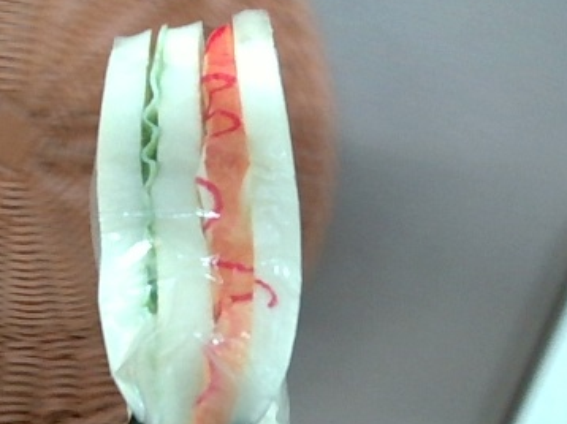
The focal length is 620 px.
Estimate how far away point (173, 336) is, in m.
0.127
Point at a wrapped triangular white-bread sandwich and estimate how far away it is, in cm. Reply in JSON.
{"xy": [198, 302], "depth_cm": 12.9}
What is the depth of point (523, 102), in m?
0.299
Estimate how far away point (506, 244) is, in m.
0.319
